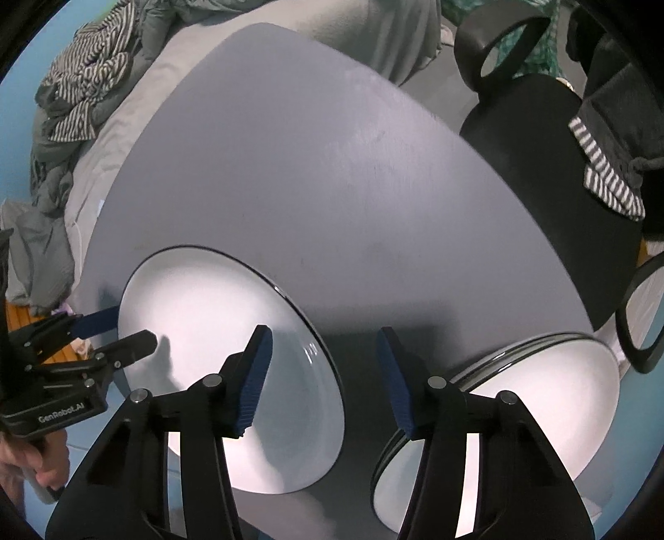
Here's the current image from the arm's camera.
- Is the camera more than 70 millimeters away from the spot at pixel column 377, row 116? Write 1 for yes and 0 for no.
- 1
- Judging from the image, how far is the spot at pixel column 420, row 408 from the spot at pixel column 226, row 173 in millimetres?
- 160 millimeters
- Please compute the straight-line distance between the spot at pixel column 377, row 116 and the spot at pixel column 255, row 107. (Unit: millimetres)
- 78 millimeters
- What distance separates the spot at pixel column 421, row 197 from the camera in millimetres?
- 122 millimeters
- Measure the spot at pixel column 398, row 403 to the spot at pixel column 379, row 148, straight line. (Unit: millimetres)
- 122 millimeters
